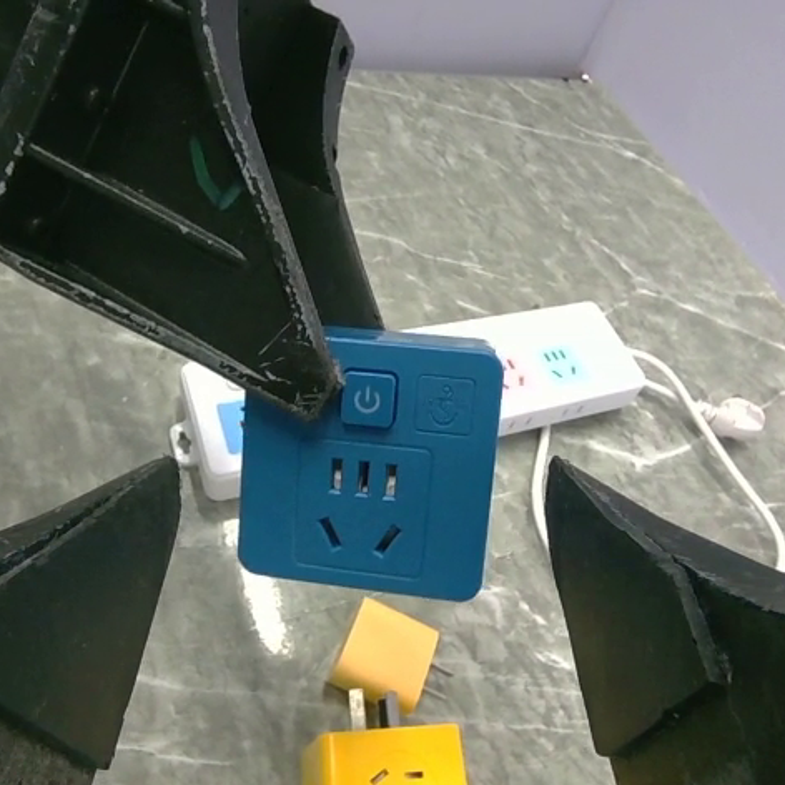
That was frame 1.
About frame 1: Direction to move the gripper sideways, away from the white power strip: left.
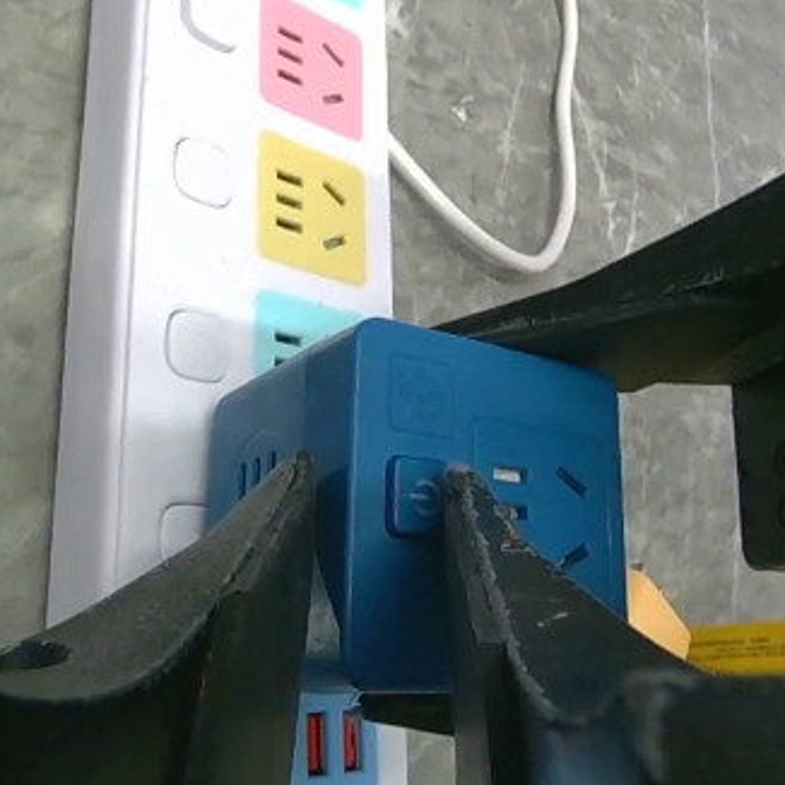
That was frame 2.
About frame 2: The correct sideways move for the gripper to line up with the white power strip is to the left.
